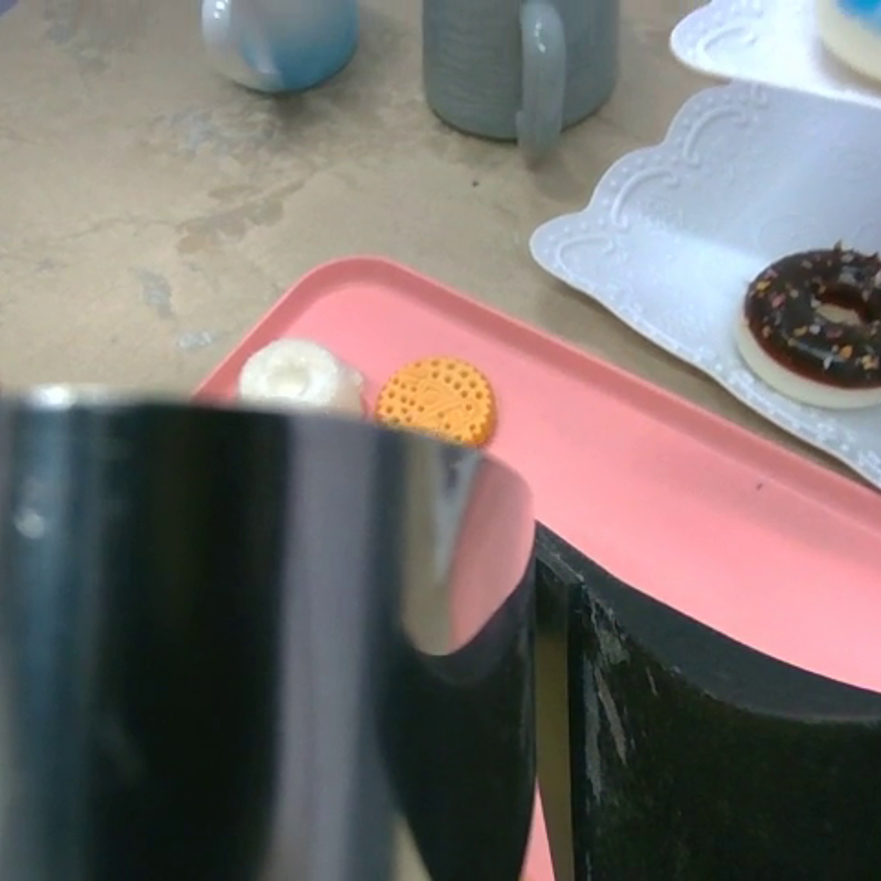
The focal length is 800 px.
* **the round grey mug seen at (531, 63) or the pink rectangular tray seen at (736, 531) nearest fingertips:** The pink rectangular tray.
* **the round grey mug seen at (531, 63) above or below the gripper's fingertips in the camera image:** Above.
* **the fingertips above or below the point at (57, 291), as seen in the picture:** Below.
